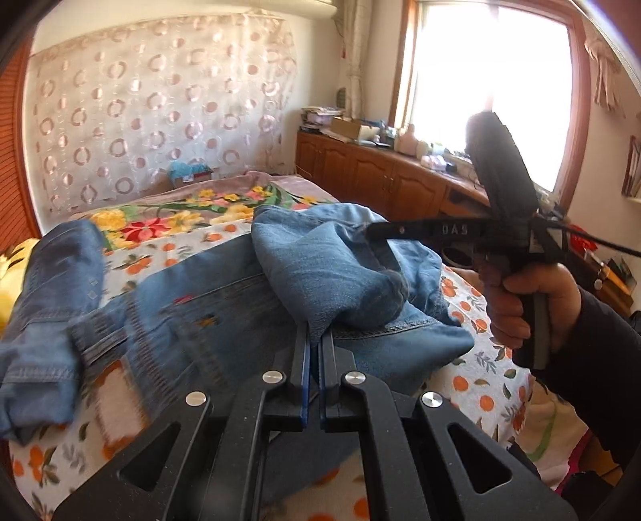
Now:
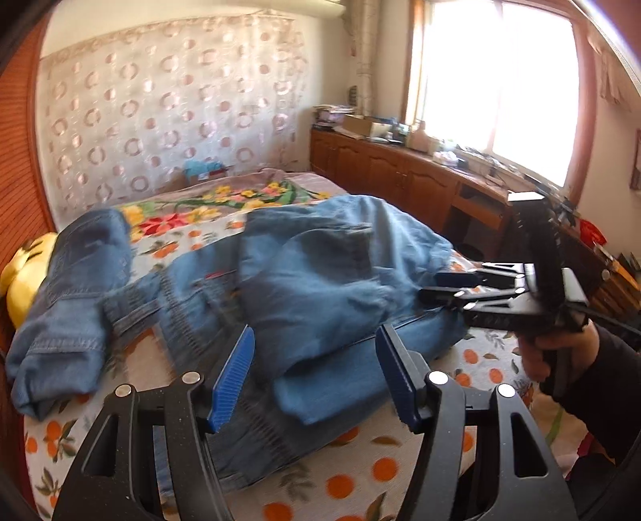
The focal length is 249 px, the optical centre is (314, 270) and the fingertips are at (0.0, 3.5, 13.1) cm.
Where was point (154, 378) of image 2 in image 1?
[125, 414]
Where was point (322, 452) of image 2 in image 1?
[302, 492]
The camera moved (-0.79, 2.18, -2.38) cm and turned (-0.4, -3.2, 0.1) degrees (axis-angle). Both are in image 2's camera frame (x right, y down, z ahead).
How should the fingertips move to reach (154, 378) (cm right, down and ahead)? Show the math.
Same point in image 1: (125, 414)
Lens distortion: too large to triangulate
Depth: about 15.4 cm
Right of the camera: about -12.7 cm
Down from the camera: about 8.6 cm
From the fingertips = (right, down, depth) - fingertips = (-12.7, 8.6, 15.4) - (0.0, 3.5, 13.1) = (-12.7, 5.1, 2.3) cm
Between the fingers? no
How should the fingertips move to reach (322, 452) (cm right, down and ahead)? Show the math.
Same point in image 1: (302, 492)
Lens distortion: too large to triangulate
Depth: about 15.0 cm
Right of the camera: about 0.6 cm
Down from the camera: about 13.7 cm
From the fingertips = (right, down, depth) - fingertips = (0.6, 13.7, 15.0) - (0.0, 3.5, 13.1) = (0.6, 10.2, 1.9) cm
Between the fingers? no
